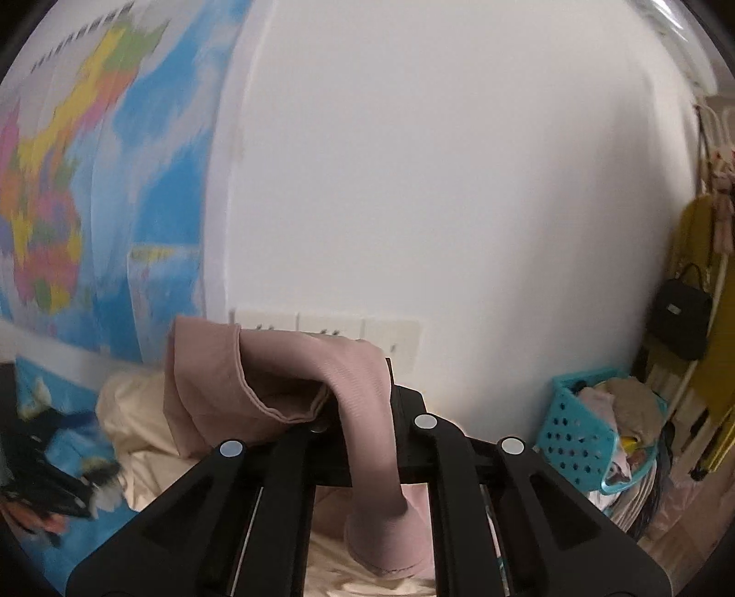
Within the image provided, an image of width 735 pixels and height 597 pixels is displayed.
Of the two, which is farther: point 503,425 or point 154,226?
point 503,425

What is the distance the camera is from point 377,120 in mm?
279

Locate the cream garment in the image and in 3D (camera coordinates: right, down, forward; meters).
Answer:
[138, 413], at (-0.285, 0.143, 0.250)

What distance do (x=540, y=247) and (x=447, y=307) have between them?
0.549 feet

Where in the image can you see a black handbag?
[682, 317]

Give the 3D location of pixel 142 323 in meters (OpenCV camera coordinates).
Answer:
(-0.318, 0.034, 0.313)

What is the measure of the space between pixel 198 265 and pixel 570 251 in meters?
0.520

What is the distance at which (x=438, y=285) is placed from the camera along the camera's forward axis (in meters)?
0.346

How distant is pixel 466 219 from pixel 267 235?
23.7cm

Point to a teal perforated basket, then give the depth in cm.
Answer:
[579, 436], 34.6 cm

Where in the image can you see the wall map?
[69, 207]

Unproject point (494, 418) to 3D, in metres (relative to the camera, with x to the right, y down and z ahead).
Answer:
(0.222, 0.206, 0.430)

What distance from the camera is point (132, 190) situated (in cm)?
25.7

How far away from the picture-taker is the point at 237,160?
0.273 m

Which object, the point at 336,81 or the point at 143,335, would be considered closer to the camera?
the point at 336,81

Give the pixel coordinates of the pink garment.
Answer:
(276, 377)

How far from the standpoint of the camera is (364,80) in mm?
260

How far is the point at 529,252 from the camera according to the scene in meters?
0.347

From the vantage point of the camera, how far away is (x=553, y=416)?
1.357 feet

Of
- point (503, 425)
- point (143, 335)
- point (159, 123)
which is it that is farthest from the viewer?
point (503, 425)

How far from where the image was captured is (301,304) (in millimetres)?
333

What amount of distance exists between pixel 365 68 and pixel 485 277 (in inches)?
11.94
